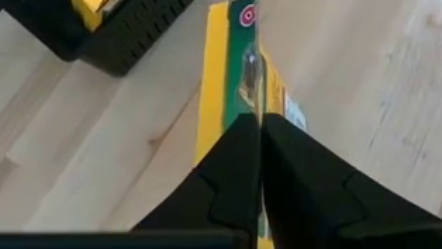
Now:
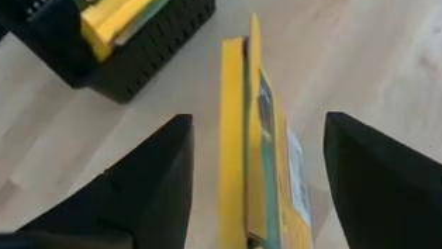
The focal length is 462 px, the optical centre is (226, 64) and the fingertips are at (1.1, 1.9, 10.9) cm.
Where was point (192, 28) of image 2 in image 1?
out of view
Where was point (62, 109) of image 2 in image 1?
[58, 84]
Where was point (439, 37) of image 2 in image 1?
out of view
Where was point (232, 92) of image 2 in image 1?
[216, 62]
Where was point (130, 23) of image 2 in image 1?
out of view
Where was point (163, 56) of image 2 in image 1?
[159, 27]
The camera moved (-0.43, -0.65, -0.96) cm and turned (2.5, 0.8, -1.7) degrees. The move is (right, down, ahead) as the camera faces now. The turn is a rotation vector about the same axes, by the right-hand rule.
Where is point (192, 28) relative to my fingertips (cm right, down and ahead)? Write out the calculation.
Match in image 1: out of view, so can't triangulate
Estimated depth: about 29.0 cm
Right of the camera = (x - centre x) * depth / focal length = (192 - 226) * 29.0 / 462 = -2.1 cm
Down from the camera = (y - centre y) * depth / focal length = (28 - 64) * 29.0 / 462 = -2.3 cm
From the fingertips = (right, down, depth) - fingertips = (-2.1, -2.3, 29.0) - (1.1, 1.9, 10.9) = (-3.2, -4.2, 18.1) cm
Between the fingers? no
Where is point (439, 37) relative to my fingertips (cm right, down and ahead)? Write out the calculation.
Match in image 1: out of view, so can't triangulate
Estimated depth: about 25.0 cm
Right of the camera = (x - centre x) * depth / focal length = (439 - 226) * 25.0 / 462 = 11.5 cm
Down from the camera = (y - centre y) * depth / focal length = (37 - 64) * 25.0 / 462 = -1.5 cm
From the fingertips = (right, down, depth) - fingertips = (11.5, -1.5, 25.0) - (1.1, 1.9, 10.9) = (10.4, -3.4, 14.1) cm
Between the fingers? no
